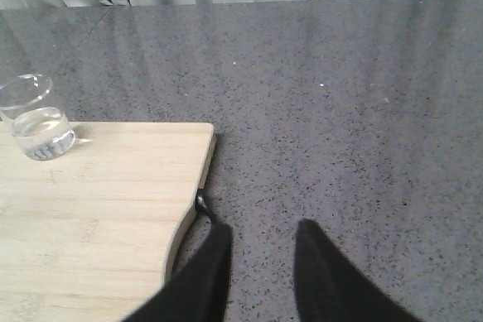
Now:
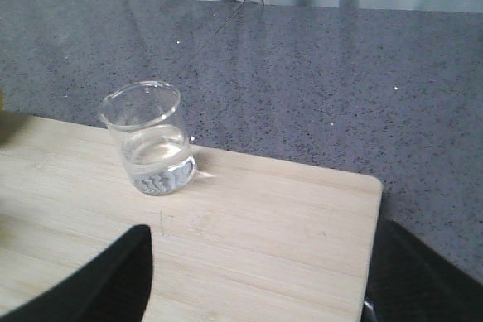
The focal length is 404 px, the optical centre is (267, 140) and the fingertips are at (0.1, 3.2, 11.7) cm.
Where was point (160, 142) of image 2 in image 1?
[43, 120]
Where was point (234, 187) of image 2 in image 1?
[106, 145]
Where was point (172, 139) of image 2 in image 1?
[52, 117]
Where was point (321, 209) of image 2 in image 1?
[170, 148]
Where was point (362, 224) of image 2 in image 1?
[198, 152]
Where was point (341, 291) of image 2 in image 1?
[182, 191]
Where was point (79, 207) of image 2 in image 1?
out of view
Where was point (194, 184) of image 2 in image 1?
[75, 148]
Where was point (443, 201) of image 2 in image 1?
[258, 133]
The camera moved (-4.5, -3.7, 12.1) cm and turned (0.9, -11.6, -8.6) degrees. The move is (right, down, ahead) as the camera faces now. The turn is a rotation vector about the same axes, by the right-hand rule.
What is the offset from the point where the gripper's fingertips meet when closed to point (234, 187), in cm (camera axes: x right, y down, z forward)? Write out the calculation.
Same point in image 1: (106, 145)
Lens distortion: small
Without the rotation = (106, 145) rotated by (-0.9, 11.6, 8.6) degrees = (195, 134)
Shift in y = 134 - 187 = -53 px
Pixels from centre = 134 - 140 = -6 px
Depth = (focal length * move down - pixels from centre * move ahead) / shift = (404 * (-3.7) - (-6) * 12.1) / (-53) = (-1494.8 - (-72.6)) / (-53) = -1422.2 / (-53) = 26.8 cm
Right of the camera = (x - centre x) * depth / focal length = (234 - 267) * 26.8 / 404 = -2.2 cm
Down from the camera = (y - centre y) * depth / focal length = (187 - 140) * 26.8 / 404 = 3.1 cm
From the fingertips = (right, down, depth) - fingertips = (-2.2, 3.1, 26.8) - (0.1, 3.2, 11.7) = (-2.3, -0.1, 15.1) cm
If I closed now, would that point be between the fingertips? no
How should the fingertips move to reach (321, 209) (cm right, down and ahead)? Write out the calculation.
Same point in image 1: (170, 148)
Lens distortion: small
Without the rotation = (170, 148) rotated by (-0.9, 11.6, 8.6) degrees = (253, 146)
Shift in x = 253 - 321 = -68 px
Pixels from centre = 253 - 267 = -14 px
Depth = (focal length * move right - pixels from centre * move ahead) / shift = (404 * (-4.5) - (-14) * 12.1) / (-68) = (-1818 - (-169.4)) / (-68) = -1648.6 / (-68) = 24.2 cm
Right of the camera = (x - centre x) * depth / focal length = (321 - 267) * 24.2 / 404 = 3.2 cm
Down from the camera = (y - centre y) * depth / focal length = (209 - 140) * 24.2 / 404 = 4.1 cm
From the fingertips = (right, down, depth) - fingertips = (3.2, 4.1, 24.2) - (0.1, 3.2, 11.7) = (3.1, 0.9, 12.5) cm
If I closed now, would that point be between the fingertips? no
